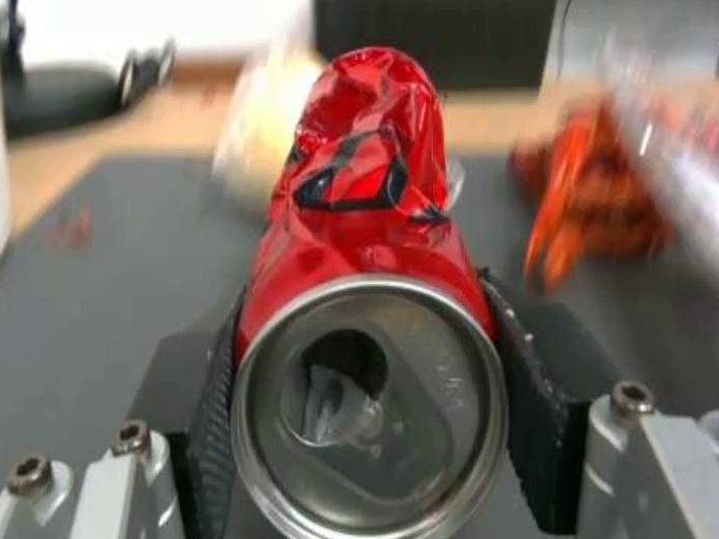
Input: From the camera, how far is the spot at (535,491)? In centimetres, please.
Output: Maybe 9.2 cm.
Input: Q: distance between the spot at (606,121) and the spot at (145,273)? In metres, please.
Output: It comes to 0.245 m.
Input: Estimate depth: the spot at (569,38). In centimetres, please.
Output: Roughly 259.7 cm from the viewpoint.
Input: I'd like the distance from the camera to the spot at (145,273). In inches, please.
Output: 9.1 in from the camera.
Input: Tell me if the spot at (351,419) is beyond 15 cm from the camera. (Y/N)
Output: N.
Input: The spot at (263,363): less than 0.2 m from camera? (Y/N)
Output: Y.
